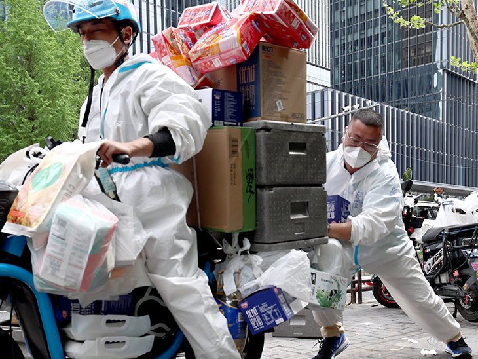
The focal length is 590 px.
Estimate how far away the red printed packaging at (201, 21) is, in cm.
369.1
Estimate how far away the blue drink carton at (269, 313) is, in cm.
330.7
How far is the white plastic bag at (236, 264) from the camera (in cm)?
346.3
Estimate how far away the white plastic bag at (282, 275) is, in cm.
333.2
